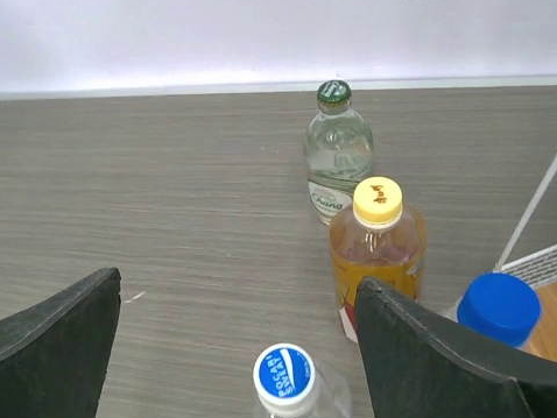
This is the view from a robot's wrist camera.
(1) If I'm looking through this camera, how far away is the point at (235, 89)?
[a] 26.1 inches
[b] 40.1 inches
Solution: [a] 26.1 inches
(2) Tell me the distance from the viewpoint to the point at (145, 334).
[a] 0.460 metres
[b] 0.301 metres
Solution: [a] 0.460 metres
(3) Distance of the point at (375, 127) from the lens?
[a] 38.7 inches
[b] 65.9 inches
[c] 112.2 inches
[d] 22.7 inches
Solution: [d] 22.7 inches
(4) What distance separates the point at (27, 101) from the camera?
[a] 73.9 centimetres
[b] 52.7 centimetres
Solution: [a] 73.9 centimetres
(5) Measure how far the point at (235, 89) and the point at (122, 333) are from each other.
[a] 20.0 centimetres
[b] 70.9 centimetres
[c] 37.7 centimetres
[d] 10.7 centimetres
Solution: [c] 37.7 centimetres
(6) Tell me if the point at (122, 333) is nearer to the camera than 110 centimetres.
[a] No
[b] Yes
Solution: [b] Yes
